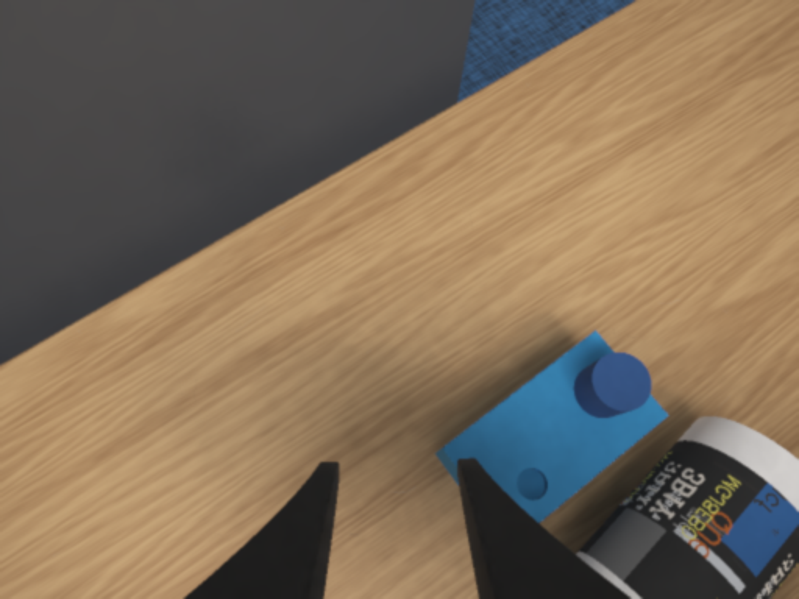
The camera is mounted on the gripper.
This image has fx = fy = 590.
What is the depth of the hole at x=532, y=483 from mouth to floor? 0.5 centimeters
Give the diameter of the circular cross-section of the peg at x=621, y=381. 2.3 centimeters
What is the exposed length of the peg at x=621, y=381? 2.4 centimeters
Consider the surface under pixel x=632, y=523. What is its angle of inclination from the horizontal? 65 deg
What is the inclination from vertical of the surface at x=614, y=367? 90 deg
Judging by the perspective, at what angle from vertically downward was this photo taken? 18 deg
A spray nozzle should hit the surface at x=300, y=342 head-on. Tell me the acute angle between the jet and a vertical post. 0 deg
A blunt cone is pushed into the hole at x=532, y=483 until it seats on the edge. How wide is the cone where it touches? 1.3 centimeters
